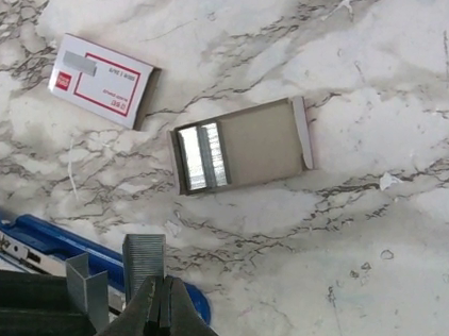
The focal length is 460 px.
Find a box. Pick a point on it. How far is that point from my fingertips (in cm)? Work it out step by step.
Where the fingertips would meet: pixel (167, 286), depth ≈ 14.9 cm
Box: pixel (103, 81), depth ≈ 28.0 cm
Forward = object depth - fingertip depth = 28.0 - 14.9 = 13.1 cm
Right of the fingertips ≈ -4.3 cm
Down from the fingertips ≈ -10.8 cm
Distance = √(forward² + right² + down²) = √(13.1² + (-4.3)² + (-10.8)²) = 17.5 cm
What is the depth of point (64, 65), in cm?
29.0
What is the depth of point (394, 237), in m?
0.232
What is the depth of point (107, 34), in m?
0.288
